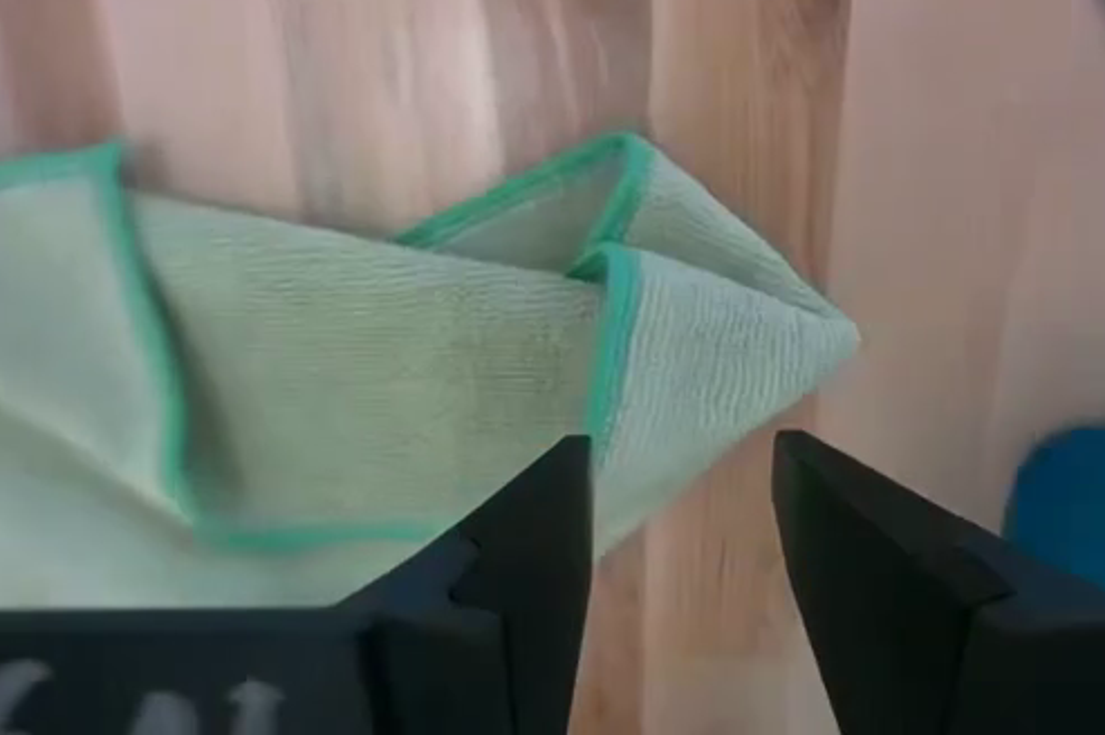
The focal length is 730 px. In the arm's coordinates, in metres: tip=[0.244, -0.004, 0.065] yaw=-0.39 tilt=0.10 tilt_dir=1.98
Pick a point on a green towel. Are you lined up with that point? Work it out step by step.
Green towel: at (628, 332)
Spot straight below the gripper: (677, 373)
Gap right in the image ≈ -0.010 m
Gap up in the image ≈ 0.009 m
Image right, in the arm's axes = (cos(yaw), sin(yaw)) = (cos(-0.39), sin(-0.39)) = (0.925, -0.380)
Image up, in the arm's axes = (-sin(yaw), cos(yaw)) = (0.380, 0.925)
Move = gap right × image right + gap up × image up = -0.010 × (0.925, -0.380) + 0.009 × (0.380, 0.925) = (-0.006, 0.012) m
Target = tip + move = (0.244, -0.004) + (-0.006, 0.012) = (0.238, 0.008) m
Length of the move = √((-0.006)² + 0.012²) = 0.013 m
Lined up (within 0.02 m)? 0.013 < 0.02, so yes
